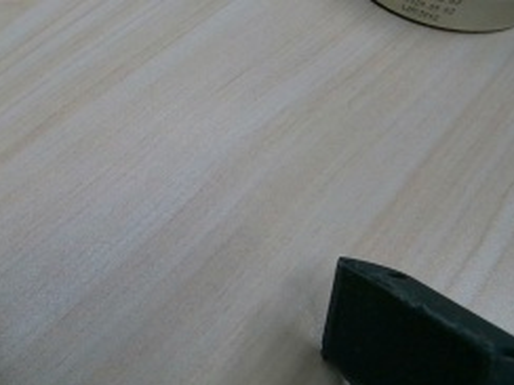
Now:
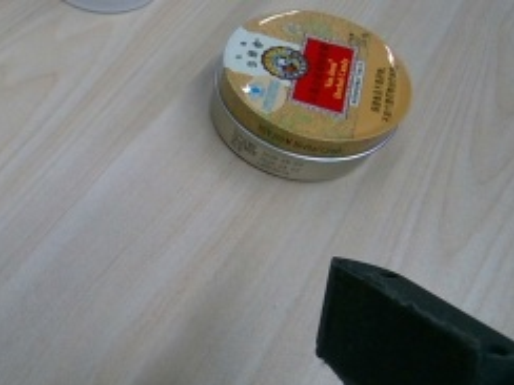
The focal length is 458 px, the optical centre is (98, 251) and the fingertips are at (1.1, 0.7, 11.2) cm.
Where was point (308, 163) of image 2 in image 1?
[468, 0]
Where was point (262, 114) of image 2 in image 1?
out of view
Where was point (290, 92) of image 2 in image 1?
out of view
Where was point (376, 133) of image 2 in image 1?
out of view
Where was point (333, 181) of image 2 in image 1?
[491, 36]
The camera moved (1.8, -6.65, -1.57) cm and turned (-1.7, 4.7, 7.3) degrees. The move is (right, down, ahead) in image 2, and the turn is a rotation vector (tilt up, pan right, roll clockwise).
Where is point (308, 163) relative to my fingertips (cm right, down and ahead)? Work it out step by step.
In image 1: (468, 0)
Lens distortion: small
With the camera's turn undone = (468, 0) rotated by (1.7, -4.7, -7.3) degrees = (382, -44)
Parallax in y = -44 − 163 = -207 px
Pixels from centre = -44 − 251 = -295 px
Depth = (focal length × move down − pixels from centre × move ahead) ÷ parallax = (458 × (-6.65) − (-295) × (-1.57)) ÷ (-207) = (-3045.7 − 463.15) ÷ (-207) = -3508.85 ÷ (-207) = 17.0 cm
Right of the camera = (x − centre x) × depth ÷ focal length = (308 − 98) × 17.0 ÷ 458 = 7.8 cm
Down from the camera = (y − centre y) × depth ÷ focal length = (163 − 251) × 17.0 ÷ 458 = -3.3 cm
From the fingertips = (right, down, depth) − fingertips = (7.8, -3.3, 17.0) − (1.1, 0.7, 11.2) = (6.7, -4.0, 5.8) cm
Would the fingertips close on that exact spot? no
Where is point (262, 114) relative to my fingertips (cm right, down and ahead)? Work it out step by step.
In image 1: out of view, so can't triangulate
Estimated depth ≈ 15.9 cm
Right of the camera = (x − centre x) × depth ÷ focal length = (262 − 98) × 15.9 ÷ 458 = 5.7 cm
Down from the camera = (y − centre y) × depth ÷ focal length = (114 − 251) × 15.9 ÷ 458 = -4.8 cm
From the fingertips = (right, down, depth) − fingertips = (5.7, -4.8, 15.9) − (1.1, 0.7, 11.2) = (4.6, -5.5, 4.7) cm
Would the fingertips close on that exact spot? no
